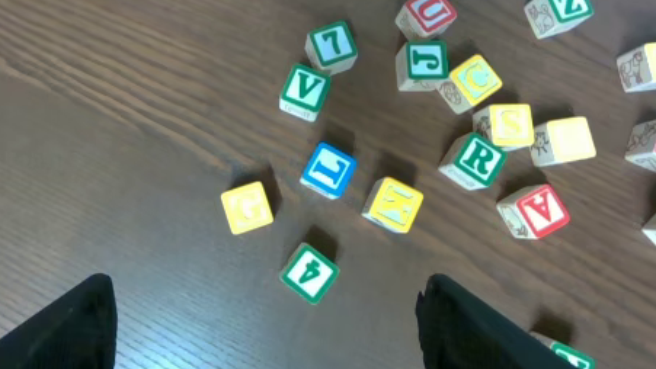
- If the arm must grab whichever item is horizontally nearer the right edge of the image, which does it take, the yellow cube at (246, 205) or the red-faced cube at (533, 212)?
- The red-faced cube.
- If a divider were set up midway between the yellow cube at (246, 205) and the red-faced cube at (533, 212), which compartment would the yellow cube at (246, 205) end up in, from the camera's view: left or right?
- Left.
